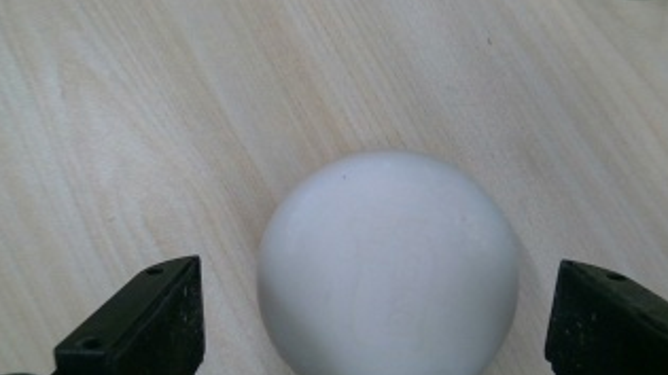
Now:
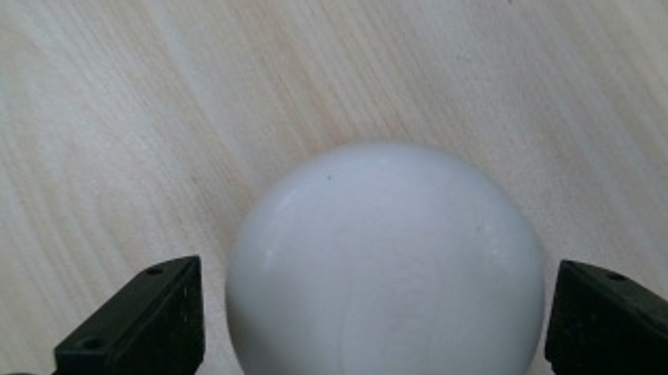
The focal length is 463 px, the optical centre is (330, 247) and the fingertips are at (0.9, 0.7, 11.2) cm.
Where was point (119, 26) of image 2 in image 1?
[166, 60]
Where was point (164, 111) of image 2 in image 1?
[201, 129]
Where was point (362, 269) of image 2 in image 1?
[370, 251]
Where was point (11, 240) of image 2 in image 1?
[66, 238]
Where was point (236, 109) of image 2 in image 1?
[262, 128]
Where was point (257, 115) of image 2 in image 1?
[280, 134]
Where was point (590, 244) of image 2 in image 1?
[562, 243]
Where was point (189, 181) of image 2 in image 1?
[221, 188]
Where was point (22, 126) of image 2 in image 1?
[81, 142]
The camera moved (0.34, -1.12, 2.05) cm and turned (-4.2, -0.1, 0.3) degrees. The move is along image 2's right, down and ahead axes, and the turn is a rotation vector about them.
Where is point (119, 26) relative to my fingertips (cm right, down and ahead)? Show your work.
In image 1: (166, 60)
Lens distortion: small
With the camera's turn undone = (166, 60) rotated by (4.2, 0.1, -0.3) degrees = (160, 20)
Disparity in x = 160 − 119 = 41 px
Pixels from centre = 160 − 330 = -170 px
Depth = (focal length × move right − pixels from centre × move ahead) ÷ disparity = (463 × 0.34 − (-170) × 2.05) ÷ 41 = (157.42 − (-348.5)) ÷ 41 = 505.92 ÷ 41 = 12.3 cm
Right of the camera = (x − centre x) × depth ÷ focal length = (119 − 330) × 12.3 ÷ 463 = -5.6 cm
Down from the camera = (y − centre y) × depth ÷ focal length = (26 − 247) × 12.3 ÷ 463 = -5.9 cm
Offset = (right, down, depth) − fingertips = (-5.6, -5.9, 12.3) − (0.9, 0.7, 11.2) = (-6.5, -6.6, 1.1) cm
Would closing now pinch that exact spot? no
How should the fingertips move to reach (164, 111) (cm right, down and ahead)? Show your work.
In image 1: (201, 129)
Lens distortion: small
With the camera's turn undone = (201, 129) rotated by (4.2, 0.1, -0.3) degrees = (198, 93)
Disparity in x = 198 − 164 = 34 px
Pixels from centre = 198 − 330 = -132 px
Depth = (focal length × move right − pixels from centre × move ahead) ÷ disparity = (463 × 0.34 − (-132) × 2.05) ÷ 34 = (157.42 − (-270.6)) ÷ 34 = 428.02 ÷ 34 = 12.6 cm
Right of the camera = (x − centre x) × depth ÷ focal length = (164 − 330) × 12.6 ÷ 463 = -4.5 cm
Down from the camera = (y − centre y) × depth ÷ focal length = (111 − 247) × 12.6 ÷ 463 = -3.7 cm
Offset = (right, down, depth) − fingertips = (-4.5, -3.7, 12.6) − (0.9, 0.7, 11.2) = (-5.4, -4.4, 1.4) cm
Would closing now pinch that exact spot? no
